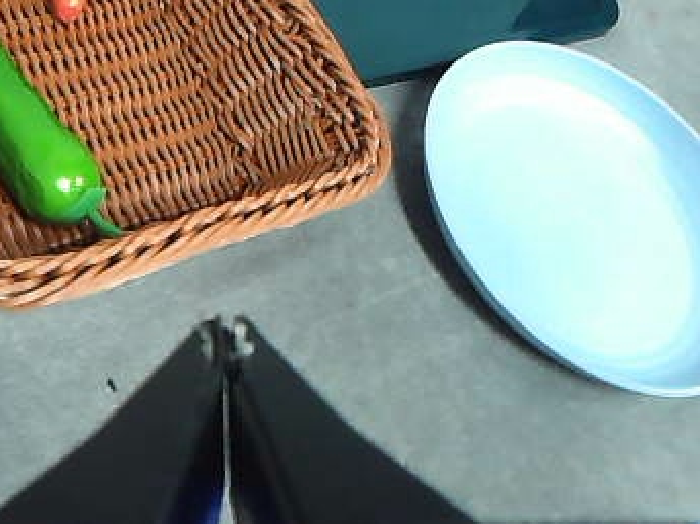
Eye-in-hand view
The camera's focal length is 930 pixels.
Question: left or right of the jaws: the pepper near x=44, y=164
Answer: left

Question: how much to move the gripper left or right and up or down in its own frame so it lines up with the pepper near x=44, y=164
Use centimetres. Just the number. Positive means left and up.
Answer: (6.7, -4.9)

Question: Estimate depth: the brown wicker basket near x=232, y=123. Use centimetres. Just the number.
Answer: 41.9

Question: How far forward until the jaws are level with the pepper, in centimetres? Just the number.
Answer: 20.5

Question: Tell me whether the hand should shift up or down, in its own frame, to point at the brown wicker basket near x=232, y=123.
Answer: down

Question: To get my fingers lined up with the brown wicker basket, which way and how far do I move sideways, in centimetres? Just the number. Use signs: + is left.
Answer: -0.3

